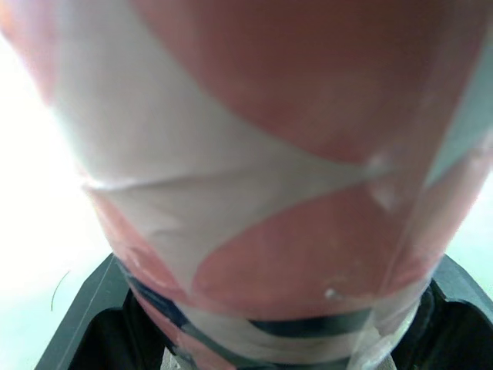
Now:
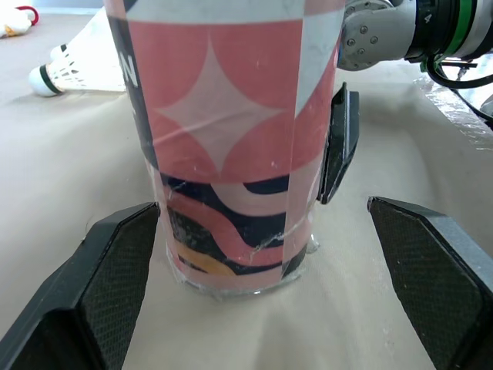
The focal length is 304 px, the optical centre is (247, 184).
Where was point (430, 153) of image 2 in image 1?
out of view
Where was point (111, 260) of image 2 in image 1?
on the gripper
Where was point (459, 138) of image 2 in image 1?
out of view
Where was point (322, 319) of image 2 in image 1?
out of view
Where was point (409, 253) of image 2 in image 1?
on the gripper
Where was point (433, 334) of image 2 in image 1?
on the gripper
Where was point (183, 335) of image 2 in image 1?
out of view
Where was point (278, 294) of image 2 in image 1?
out of view
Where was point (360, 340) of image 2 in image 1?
out of view
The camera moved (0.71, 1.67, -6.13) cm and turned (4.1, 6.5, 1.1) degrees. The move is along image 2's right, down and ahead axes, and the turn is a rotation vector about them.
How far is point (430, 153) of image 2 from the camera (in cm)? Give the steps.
Same point in image 1: out of view, so can't triangulate
Estimated depth ≈ 20.6 cm
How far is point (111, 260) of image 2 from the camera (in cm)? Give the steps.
Same point in image 1: it moves with the camera, so can't triangulate
Estimated depth ≈ 6.7 cm
